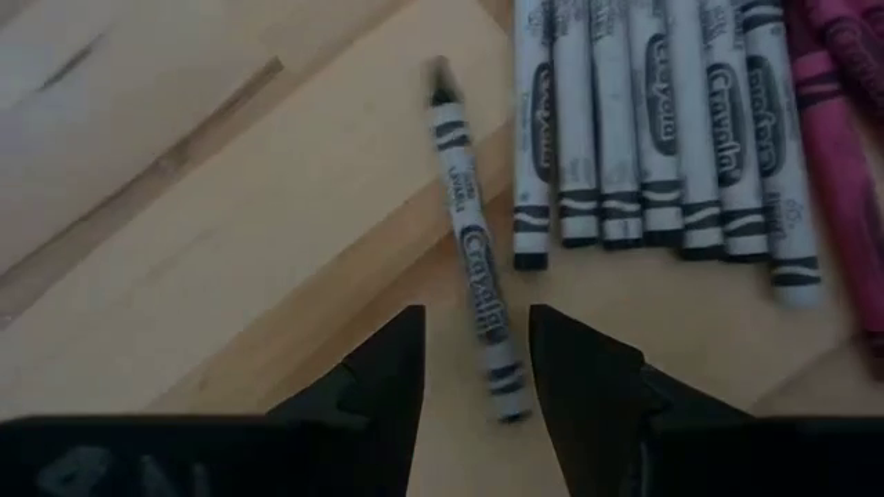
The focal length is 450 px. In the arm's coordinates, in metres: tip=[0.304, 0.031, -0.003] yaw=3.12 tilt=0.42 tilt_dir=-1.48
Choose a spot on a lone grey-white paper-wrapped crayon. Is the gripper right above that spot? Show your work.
Lone grey-white paper-wrapped crayon: at (471, 236)
Going straight down, the gripper lands at: (486, 330)
Offset right in the picture: about -0.003 m
Offset up in the picture: about 0.023 m
Picture right, in the arm's axes = (cos(yaw), sin(yaw)) = (cos(3.12), sin(3.12)) = (-1.000, 0.022)
Picture up, in the arm's axes = (-sin(yaw), cos(yaw)) = (-0.022, -1.000)
Move = offset right * picture right + offset up * picture up = -0.003 * (-1.000, 0.022) + 0.023 * (-0.022, -1.000) = (0.002, -0.023) m
Target = tip + move = (0.304, 0.031) + (0.002, -0.023) = (0.306, 0.008) m
Length of the move = sqrt(0.002^2 + (-0.023)^2) = 0.023 m
Lined up (within 0.02 m)? 0.023 >= 0.02, so no
